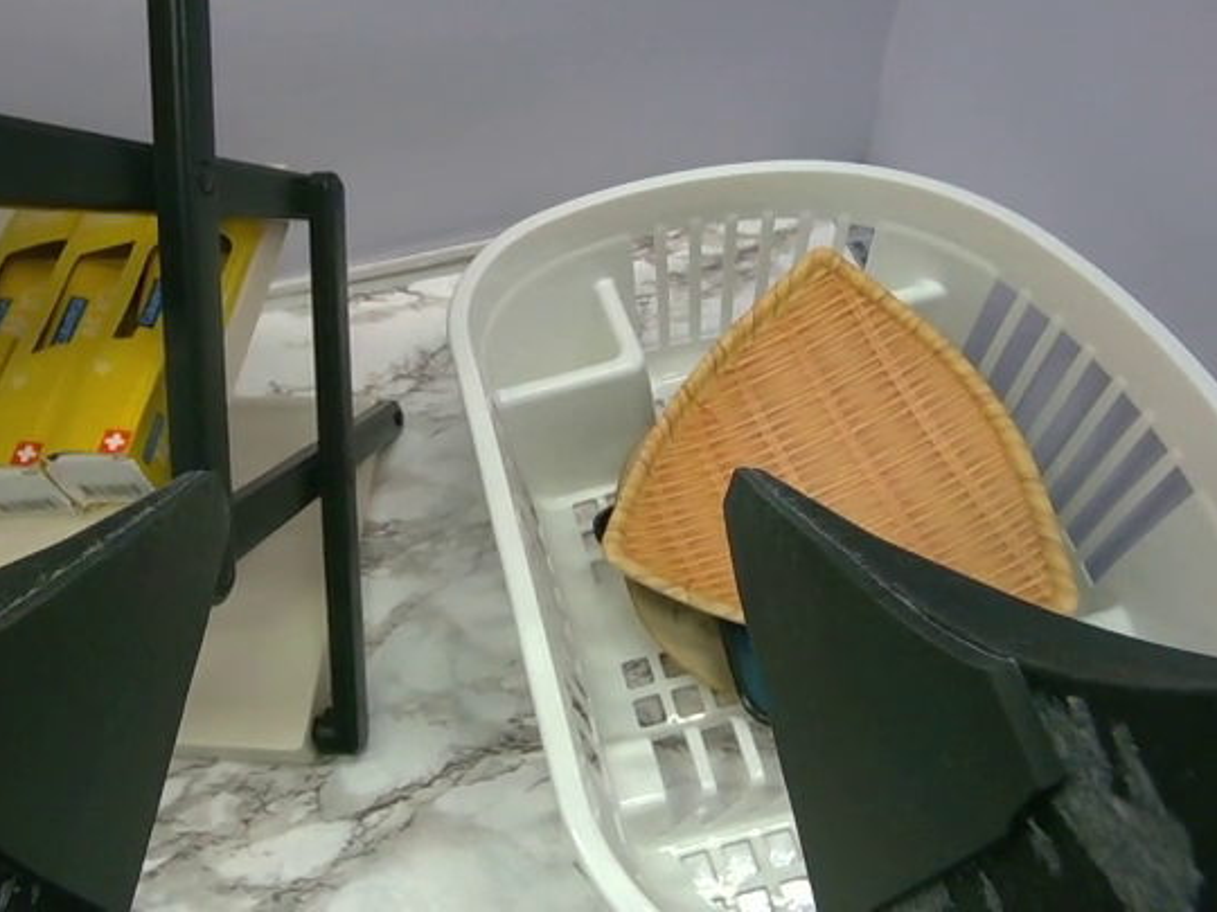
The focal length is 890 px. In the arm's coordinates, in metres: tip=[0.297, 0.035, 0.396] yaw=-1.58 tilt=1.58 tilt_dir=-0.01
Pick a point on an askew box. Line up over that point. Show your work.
Askew box: at (111, 437)
Spot straight below the gripper: (574, 822)
Error right in the picture: about -0.151 m
Error up in the picture: about 0.109 m
Picture right, in the arm's axes = (cos(yaw), sin(yaw)) = (cos(-1.58), sin(-1.58)) = (-0.009, -1.000)
Picture up, in the arm's axes = (-sin(yaw), cos(yaw)) = (1.000, -0.009)
Move = error right * picture right + error up * picture up = -0.151 * (-0.009, -1.000) + 0.109 * (1.000, -0.009) = (0.110, 0.150) m
Goal = tip + move = (0.297, 0.035) + (0.110, 0.150) = (0.407, 0.185) m
Length of the move = sqrt(0.110^2 + 0.150^2) = 0.186 m
Lined up before the move (within 0.02 m)? 0.186 >= 0.02, so no
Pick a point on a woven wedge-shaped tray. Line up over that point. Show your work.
Woven wedge-shaped tray: at (832, 392)
Spot straight below the gripper: (574, 822)
Error right in the picture: about 0.158 m
Error up in the picture: about 0.242 m
Picture right, in the arm's axes = (cos(yaw), sin(yaw)) = (cos(-1.58), sin(-1.58)) = (-0.009, -1.000)
Picture up, in the arm's axes = (-sin(yaw), cos(yaw)) = (1.000, -0.009)
Move = error right * picture right + error up * picture up = 0.158 * (-0.009, -1.000) + 0.242 * (1.000, -0.009) = (0.241, -0.160) m
Goal = tip + move = (0.297, 0.035) + (0.241, -0.160) = (0.538, -0.125) m
Length of the move = sqrt(0.241^2 + (-0.160)^2) = 0.289 m
Lined up before the move (within 0.02 m)? 0.289 >= 0.02, so no
